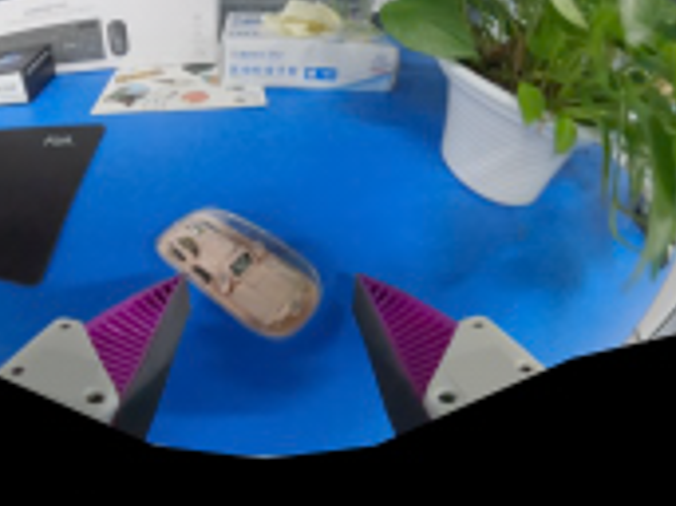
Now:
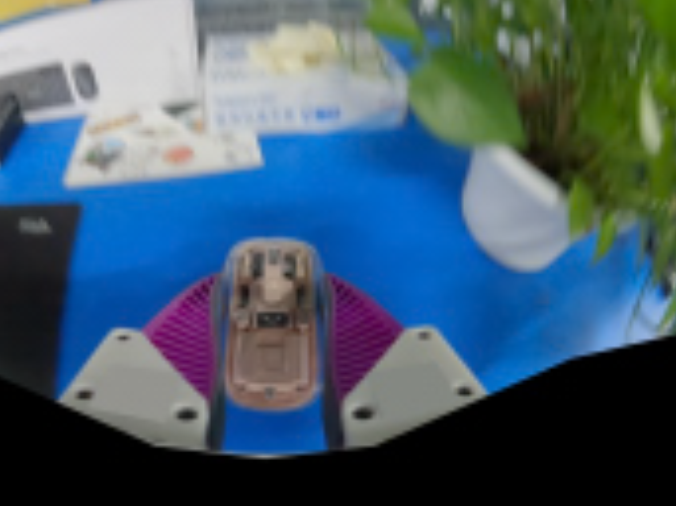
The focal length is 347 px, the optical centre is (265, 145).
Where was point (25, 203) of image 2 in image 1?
[52, 125]
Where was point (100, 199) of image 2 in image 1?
[123, 124]
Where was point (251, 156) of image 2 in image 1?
[257, 100]
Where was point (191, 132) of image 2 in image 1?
[207, 83]
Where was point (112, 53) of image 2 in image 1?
[146, 15]
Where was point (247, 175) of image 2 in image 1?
[253, 116]
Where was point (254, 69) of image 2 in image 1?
[266, 30]
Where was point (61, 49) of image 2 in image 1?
[100, 8]
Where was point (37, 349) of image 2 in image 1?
[42, 231]
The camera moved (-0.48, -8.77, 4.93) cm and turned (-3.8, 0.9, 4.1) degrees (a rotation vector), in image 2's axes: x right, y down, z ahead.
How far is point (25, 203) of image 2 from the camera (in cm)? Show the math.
Same point in image 1: (52, 125)
Lens distortion: too large to triangulate
Depth ≈ 29.5 cm
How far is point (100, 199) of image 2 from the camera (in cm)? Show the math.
Same point in image 1: (123, 124)
Lens distortion: too large to triangulate
Depth ≈ 30.6 cm
